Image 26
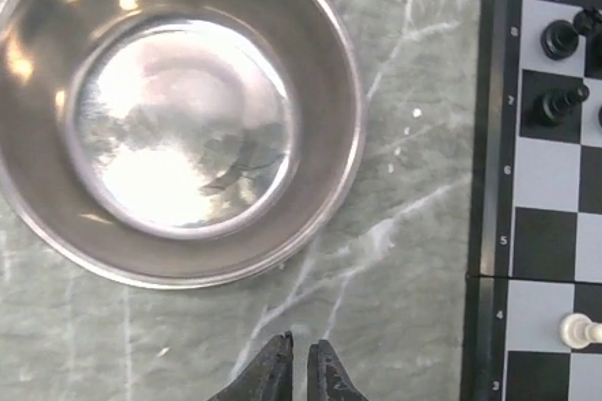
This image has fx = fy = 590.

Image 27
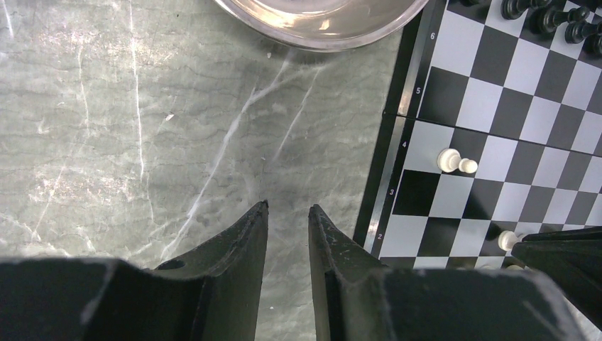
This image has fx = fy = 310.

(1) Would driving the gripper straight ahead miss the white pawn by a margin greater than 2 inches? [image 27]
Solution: Yes.
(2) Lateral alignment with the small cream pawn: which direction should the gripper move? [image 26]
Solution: Right.
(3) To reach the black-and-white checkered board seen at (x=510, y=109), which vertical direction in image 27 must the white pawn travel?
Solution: Up.
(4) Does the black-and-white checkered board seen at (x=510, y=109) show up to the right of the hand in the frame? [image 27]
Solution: Yes.
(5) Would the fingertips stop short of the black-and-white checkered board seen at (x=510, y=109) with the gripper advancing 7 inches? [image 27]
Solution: No.
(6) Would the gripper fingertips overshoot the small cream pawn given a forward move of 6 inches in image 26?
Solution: Yes.
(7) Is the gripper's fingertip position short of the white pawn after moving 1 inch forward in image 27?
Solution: Yes.
